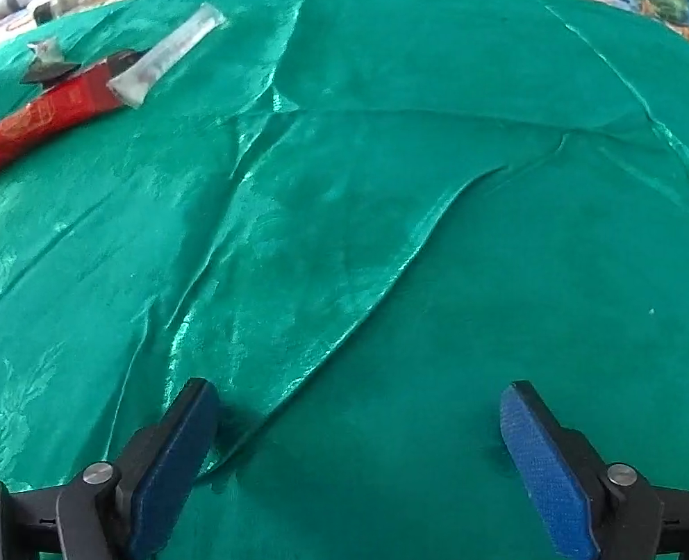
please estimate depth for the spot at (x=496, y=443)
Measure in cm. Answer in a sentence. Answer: The depth of the spot at (x=496, y=443) is 11.1 cm.
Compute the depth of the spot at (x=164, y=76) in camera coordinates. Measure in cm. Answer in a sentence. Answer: The image puts the spot at (x=164, y=76) at a depth of 25.1 cm.
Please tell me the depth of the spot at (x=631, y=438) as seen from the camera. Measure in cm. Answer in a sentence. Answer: From the viewpoint of this photo, the spot at (x=631, y=438) is 10.6 cm away.
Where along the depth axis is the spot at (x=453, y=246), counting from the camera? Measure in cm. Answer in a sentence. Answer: From where the picture was taken, the spot at (x=453, y=246) is about 15.4 cm away.
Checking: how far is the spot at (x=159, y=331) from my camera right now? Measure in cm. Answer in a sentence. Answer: The spot at (x=159, y=331) has a depth from the camera of 13.6 cm.
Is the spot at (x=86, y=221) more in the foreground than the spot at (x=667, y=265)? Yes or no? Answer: No.
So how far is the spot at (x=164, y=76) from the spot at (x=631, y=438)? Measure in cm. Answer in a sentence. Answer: The Euclidean distance from the spot at (x=164, y=76) to the spot at (x=631, y=438) measures 32.0 cm.
